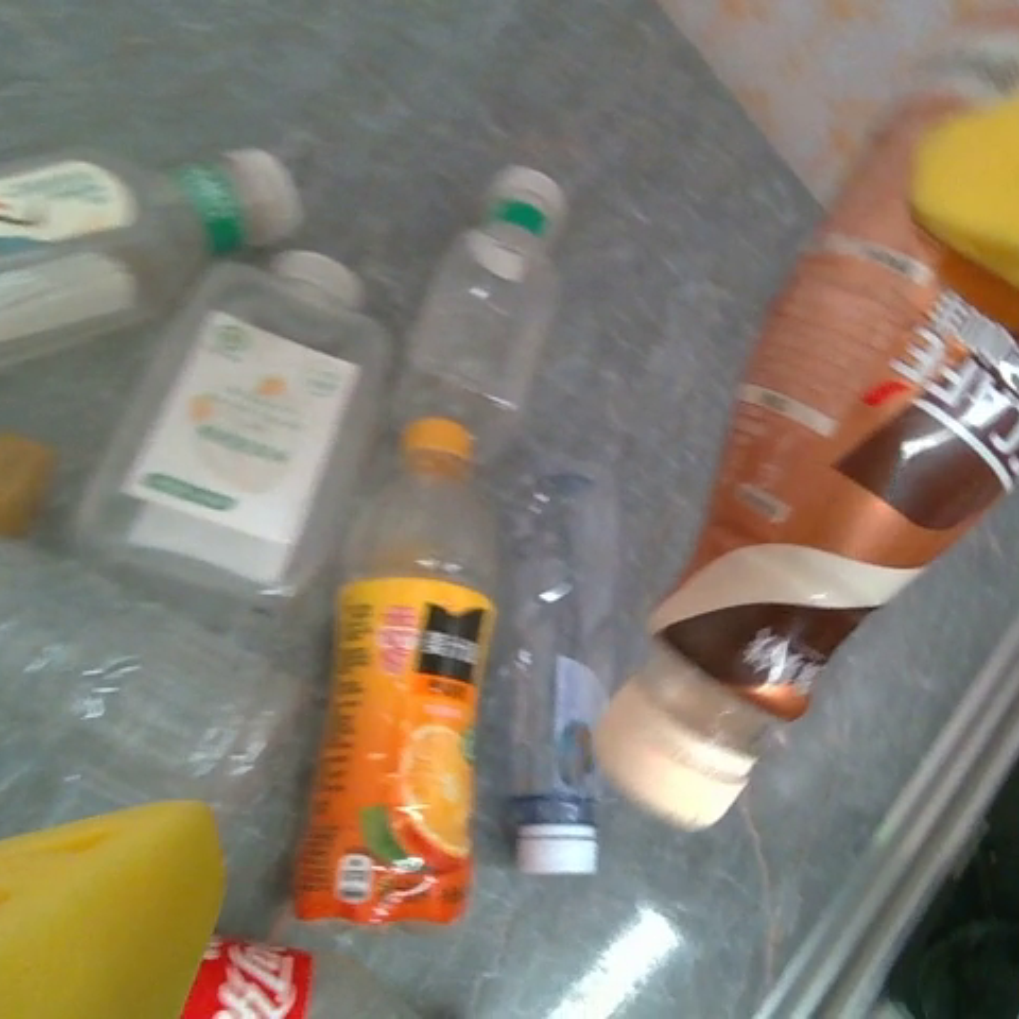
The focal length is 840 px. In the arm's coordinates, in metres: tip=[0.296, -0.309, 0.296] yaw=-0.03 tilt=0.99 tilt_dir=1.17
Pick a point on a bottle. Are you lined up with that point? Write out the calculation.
Bottle: pixel (71, 245)
Spot straight below the gripper: (298, 879)
Gap right in the picture ~ -0.120 m
Gap up in the picture ~ 0.218 m
Picture right, in the arm's axes = (cos(yaw), sin(yaw)) = (cos(-0.03), sin(-0.03)) = (1.000, -0.030)
Picture up, in the arm's axes = (-sin(yaw), cos(yaw)) = (0.030, 1.000)
Move = gap right * picture right + gap up * picture up = -0.120 * (1.000, -0.030) + 0.218 * (0.030, 1.000) = (-0.113, 0.222) m
New position = tip + move = (0.296, -0.309) + (-0.113, 0.222) = (0.183, -0.087) m
Distance to move = sqrt((-0.113)**2 + 0.222**2) = 0.249 m
Lined up (within 0.02 m)? 0.249 >= 0.02, so no
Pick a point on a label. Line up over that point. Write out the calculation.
Label: pixel (66, 200)
Spot straight below the gripper: (298, 879)
Gap right in the picture ~ -0.125 m
Gap up in the picture ~ 0.235 m
Picture right, in the arm's axes = (cos(yaw), sin(yaw)) = (cos(-0.03), sin(-0.03)) = (1.000, -0.030)
Picture up, in the arm's axes = (-sin(yaw), cos(yaw)) = (0.030, 1.000)
Move = gap right * picture right + gap up * picture up = -0.125 * (1.000, -0.030) + 0.235 * (0.030, 1.000) = (-0.118, 0.239) m
New position = tip + move = (0.296, -0.309) + (-0.118, 0.239) = (0.178, -0.070) m
Distance to move = sqrt((-0.118)**2 + 0.239**2) = 0.267 m
Already lined up (within 0.02 m)? 0.267 >= 0.02, so no
